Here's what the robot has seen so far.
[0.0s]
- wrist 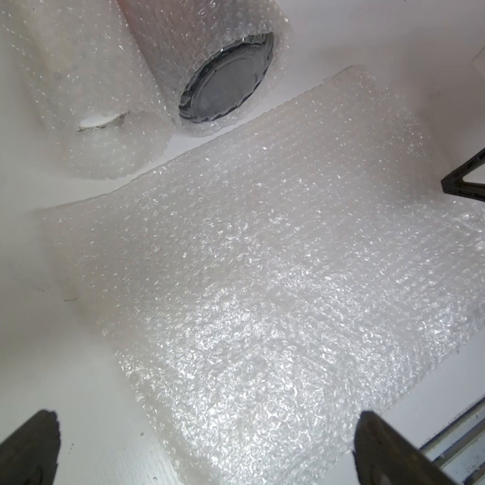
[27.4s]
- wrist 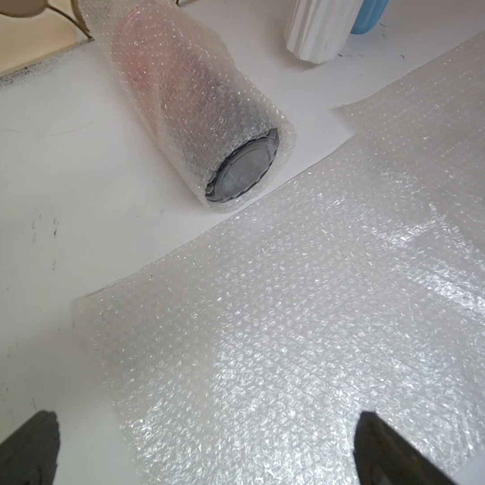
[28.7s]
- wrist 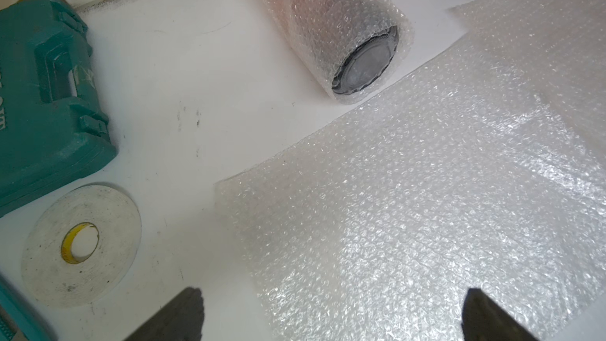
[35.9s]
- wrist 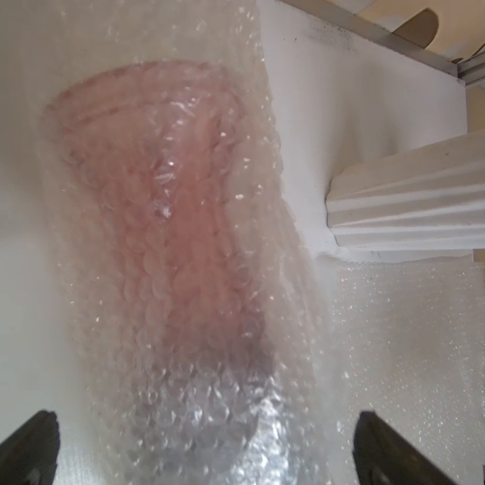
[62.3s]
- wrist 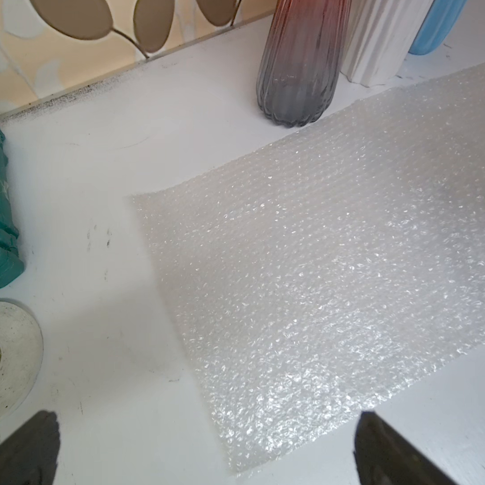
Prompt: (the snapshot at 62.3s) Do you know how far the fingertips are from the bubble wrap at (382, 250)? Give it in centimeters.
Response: 31.1 cm

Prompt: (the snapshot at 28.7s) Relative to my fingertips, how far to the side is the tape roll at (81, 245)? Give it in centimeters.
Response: 28.6 cm left

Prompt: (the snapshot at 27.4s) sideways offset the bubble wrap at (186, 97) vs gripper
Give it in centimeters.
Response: 1.9 cm left

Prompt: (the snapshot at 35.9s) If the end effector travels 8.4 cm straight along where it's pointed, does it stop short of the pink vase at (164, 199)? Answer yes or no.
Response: no

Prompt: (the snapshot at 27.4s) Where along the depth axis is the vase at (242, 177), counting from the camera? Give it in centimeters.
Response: 32.0 cm

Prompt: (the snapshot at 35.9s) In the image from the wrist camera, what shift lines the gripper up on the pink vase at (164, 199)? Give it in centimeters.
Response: 1.5 cm left, then 5.7 cm up

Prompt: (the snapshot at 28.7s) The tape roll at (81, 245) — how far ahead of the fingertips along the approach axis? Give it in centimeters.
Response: 15.8 cm

